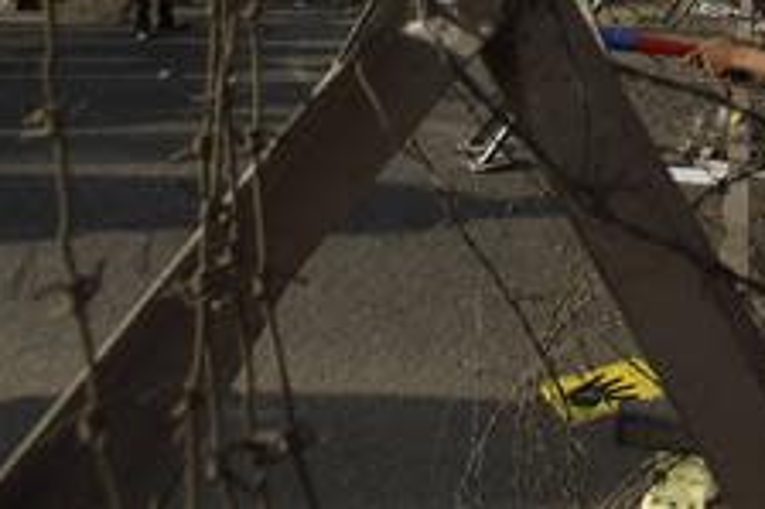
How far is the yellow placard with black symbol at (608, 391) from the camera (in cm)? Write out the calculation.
Opposite edges: (547, 405), (657, 375)
Physical size ≈ 29.7 cm
Size in the image = sqrt((657 - 547)^2 + (405 - 375)^2) = 114 px
Focal length ≈ 1670 px
Distance from the camera = focal length * physical size / size in the image = 1670 * 29.7 / 114 = 435.1 cm
